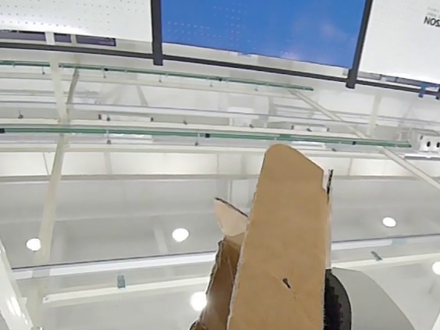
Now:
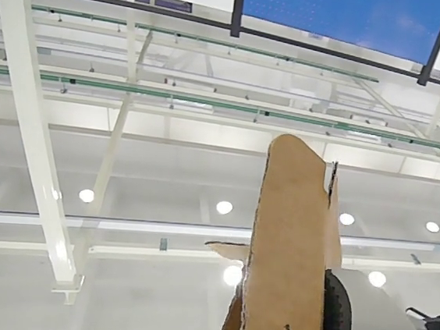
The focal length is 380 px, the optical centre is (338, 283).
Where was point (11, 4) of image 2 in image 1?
out of view
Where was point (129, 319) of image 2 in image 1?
out of view
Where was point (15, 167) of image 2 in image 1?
out of view
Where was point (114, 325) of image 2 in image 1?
out of view
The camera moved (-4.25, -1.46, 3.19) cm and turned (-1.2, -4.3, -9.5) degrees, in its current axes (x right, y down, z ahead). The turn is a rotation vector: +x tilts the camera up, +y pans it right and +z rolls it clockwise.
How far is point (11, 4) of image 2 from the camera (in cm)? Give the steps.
Same point in image 1: out of view, so can't triangulate
Depth ≈ 197.0 cm
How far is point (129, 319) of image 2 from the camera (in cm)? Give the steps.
Same point in image 1: out of view, so can't triangulate
Depth ≈ 359.2 cm
